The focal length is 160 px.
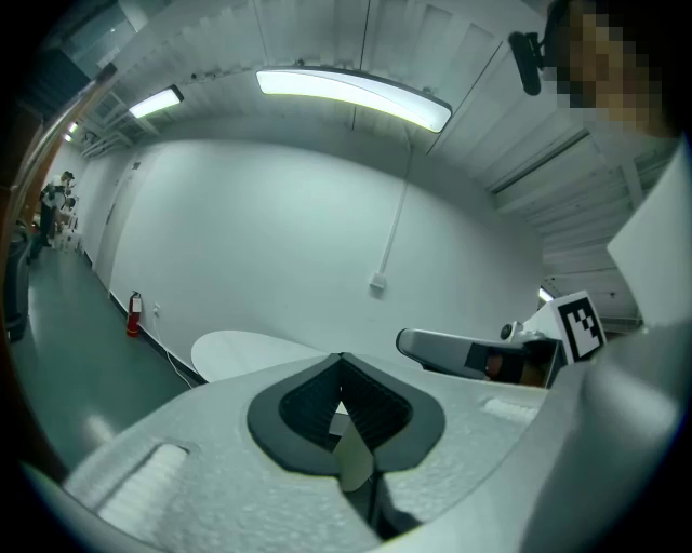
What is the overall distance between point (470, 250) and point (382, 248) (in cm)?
80.5

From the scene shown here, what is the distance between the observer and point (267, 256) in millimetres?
1068

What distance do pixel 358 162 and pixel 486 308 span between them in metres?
1.649

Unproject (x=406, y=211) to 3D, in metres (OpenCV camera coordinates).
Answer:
(0.458, -0.489, 1.157)

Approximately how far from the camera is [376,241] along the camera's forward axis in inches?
44.11

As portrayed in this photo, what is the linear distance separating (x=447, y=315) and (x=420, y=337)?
1251 millimetres

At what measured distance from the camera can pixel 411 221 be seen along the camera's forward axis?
1152mm

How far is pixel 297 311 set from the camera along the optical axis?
104.8 cm

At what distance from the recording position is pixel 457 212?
119.4cm

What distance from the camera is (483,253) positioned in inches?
46.83

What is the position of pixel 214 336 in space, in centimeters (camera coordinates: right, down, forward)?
(-66.0, 31.0, 66.2)

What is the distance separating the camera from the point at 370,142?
1.196m

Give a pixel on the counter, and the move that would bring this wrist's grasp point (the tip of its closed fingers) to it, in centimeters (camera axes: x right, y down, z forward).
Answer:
[254, 354], offset (-45.2, 33.6, 57.7)

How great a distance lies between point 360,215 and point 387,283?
0.522 meters

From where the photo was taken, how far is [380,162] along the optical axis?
1.181 meters
